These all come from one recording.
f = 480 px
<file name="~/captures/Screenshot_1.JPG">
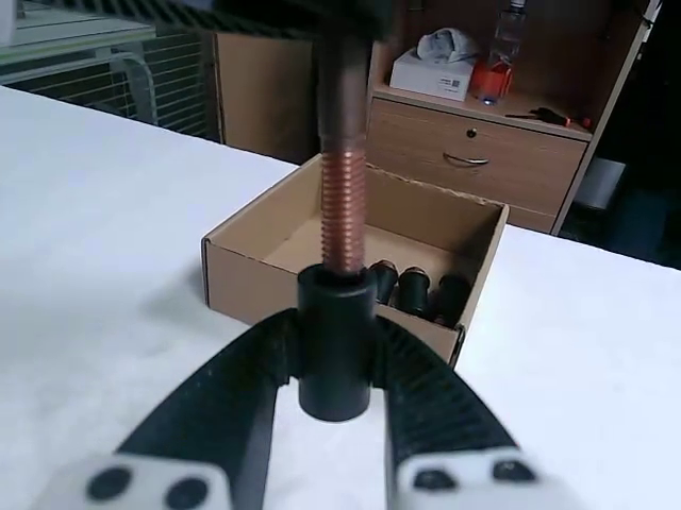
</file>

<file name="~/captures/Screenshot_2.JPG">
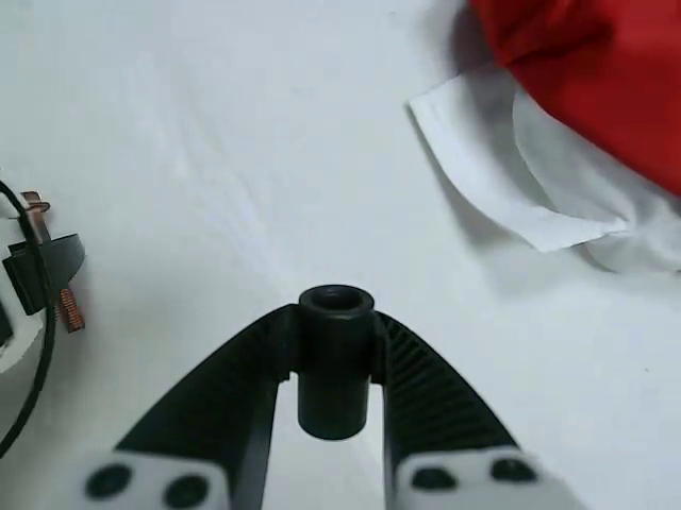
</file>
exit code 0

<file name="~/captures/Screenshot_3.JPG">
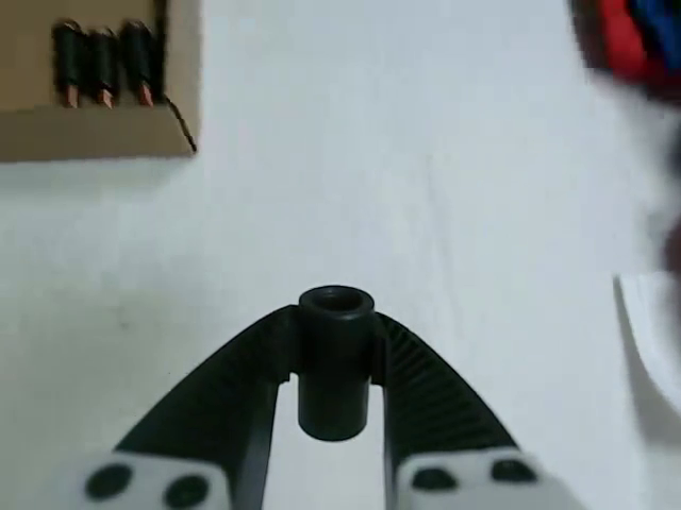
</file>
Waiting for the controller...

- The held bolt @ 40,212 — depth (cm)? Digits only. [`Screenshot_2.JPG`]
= 24.8
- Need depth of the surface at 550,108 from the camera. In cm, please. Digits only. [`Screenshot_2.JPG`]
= 22.3
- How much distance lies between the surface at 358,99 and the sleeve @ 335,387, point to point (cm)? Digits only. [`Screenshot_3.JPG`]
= 23.2
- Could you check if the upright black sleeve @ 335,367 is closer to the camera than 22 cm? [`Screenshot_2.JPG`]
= yes
